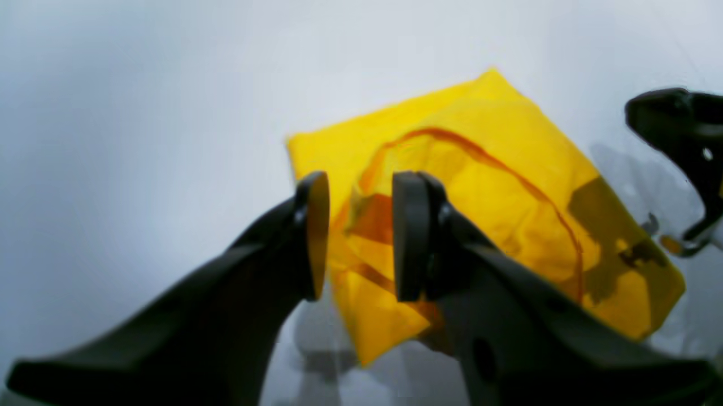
am i right that the counter at pixel (141, 113) is further from camera than the spot at (617, 91)
[A] No [B] Yes
-> A
Say whether the spot at (18, 49) is located less than 20 inches from the camera that shot this.
[A] Yes [B] No
-> A
Find the depth of the spot at (569, 32).
[A] 20 inches [B] 31 inches [C] 12 inches [D] 8 inches
-> C
Please tell me the depth of the spot at (232, 67) as seen from the camera.
[A] 10 inches [B] 7 inches
-> A
The spot at (111, 275) — depth?
[A] 8 inches [B] 14 inches [C] 5 inches [D] 24 inches
-> A
Need depth of the spot at (378, 95) from the camera.
[A] 23 inches [B] 33 inches [C] 16 inches [D] 11 inches
-> D
